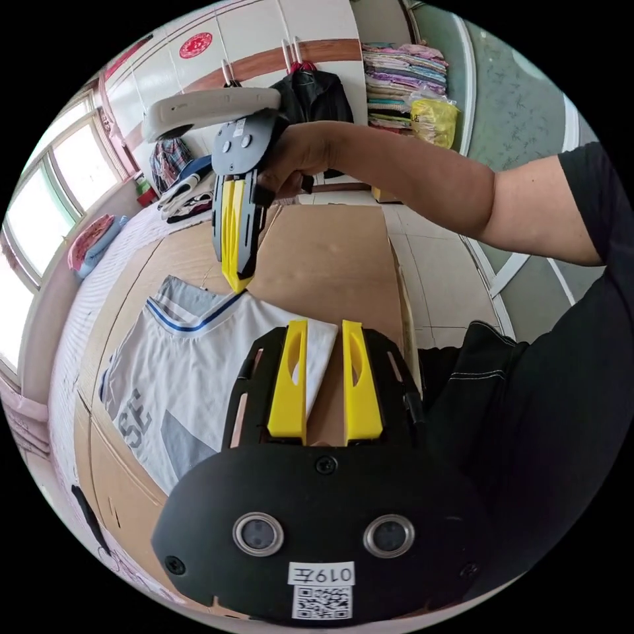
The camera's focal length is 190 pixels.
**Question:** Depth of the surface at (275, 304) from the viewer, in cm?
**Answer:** Approximately 36.7 centimetres

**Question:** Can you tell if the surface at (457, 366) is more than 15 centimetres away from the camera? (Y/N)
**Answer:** Y

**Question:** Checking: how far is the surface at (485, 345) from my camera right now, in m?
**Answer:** Approximately 0.272 metres

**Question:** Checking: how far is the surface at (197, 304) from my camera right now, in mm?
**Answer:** Approximately 383 millimetres

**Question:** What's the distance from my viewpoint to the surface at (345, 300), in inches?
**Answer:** Approximately 13.9 inches

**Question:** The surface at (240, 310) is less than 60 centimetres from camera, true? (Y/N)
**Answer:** Y

